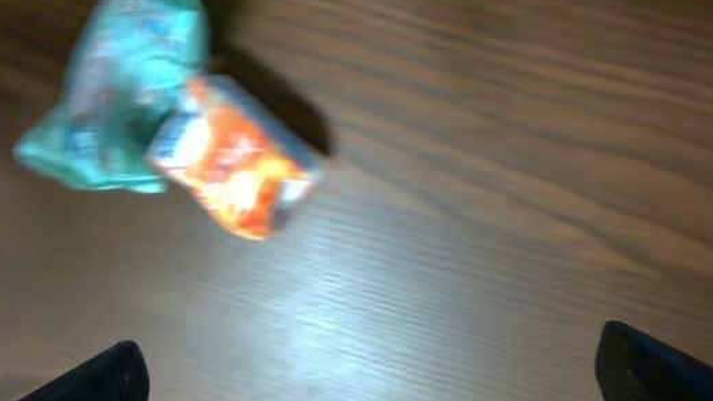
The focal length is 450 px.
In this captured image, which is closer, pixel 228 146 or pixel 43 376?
pixel 228 146

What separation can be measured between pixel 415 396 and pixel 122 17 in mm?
246

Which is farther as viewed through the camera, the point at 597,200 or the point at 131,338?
the point at 131,338

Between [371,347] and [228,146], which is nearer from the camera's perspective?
[228,146]

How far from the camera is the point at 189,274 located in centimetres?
26.8

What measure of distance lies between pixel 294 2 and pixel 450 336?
0.191 meters

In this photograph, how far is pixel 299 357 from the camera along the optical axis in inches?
10.52

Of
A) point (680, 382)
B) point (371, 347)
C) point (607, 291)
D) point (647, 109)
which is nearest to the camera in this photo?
point (680, 382)

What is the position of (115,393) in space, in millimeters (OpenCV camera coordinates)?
(-46, 37, 85)

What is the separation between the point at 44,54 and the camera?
0.249 m

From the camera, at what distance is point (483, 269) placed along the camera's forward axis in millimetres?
232

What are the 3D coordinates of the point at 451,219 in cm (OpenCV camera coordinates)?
(4.9, 1.0, 22.8)

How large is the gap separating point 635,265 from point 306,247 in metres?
0.167

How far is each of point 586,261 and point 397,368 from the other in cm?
11.8

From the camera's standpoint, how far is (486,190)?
221mm

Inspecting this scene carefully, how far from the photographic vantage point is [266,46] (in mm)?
224

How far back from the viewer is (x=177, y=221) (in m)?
0.260

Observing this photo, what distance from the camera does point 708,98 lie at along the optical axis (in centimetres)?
19.3

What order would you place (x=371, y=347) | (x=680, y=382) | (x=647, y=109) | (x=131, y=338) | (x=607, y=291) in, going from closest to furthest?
(x=680, y=382) → (x=647, y=109) → (x=607, y=291) → (x=371, y=347) → (x=131, y=338)

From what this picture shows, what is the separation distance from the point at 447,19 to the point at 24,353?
0.352 metres

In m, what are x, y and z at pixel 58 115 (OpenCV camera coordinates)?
(-0.145, -0.042, 0.217)

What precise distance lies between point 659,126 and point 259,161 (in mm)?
182

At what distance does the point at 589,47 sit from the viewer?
19.7 cm
